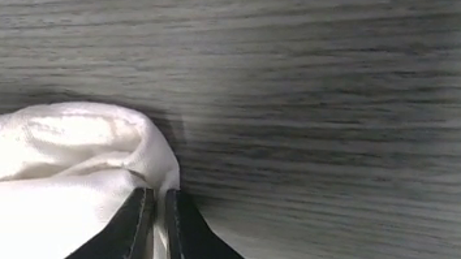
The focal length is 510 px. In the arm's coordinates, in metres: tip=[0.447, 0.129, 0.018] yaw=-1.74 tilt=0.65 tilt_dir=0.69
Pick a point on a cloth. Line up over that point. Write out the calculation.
Cloth: at (7, 191)
Going straight down, the gripper lands at: (162, 195)
Offset right in the picture ≈ -0.052 m
Offset up in the picture ≈ -0.008 m
Picture right, in the arm's axes = (cos(yaw), sin(yaw)) = (cos(-1.74), sin(-1.74)) = (-0.168, -0.986)
Picture up, in the arm's axes = (-sin(yaw), cos(yaw)) = (0.986, -0.168)
Move = offset right × picture right + offset up × picture up = -0.052 × (-0.168, -0.986) + (-0.008) × (0.986, -0.168) = (0.001, 0.053) m
Goal = tip + move = (0.447, 0.129) + (0.001, 0.053) = (0.448, 0.182) m
Distance to move = √(0.001² + 0.053²) = 0.053 m
Already lined up (within 0.02 m)? 0.053 ≥ 0.02, so no
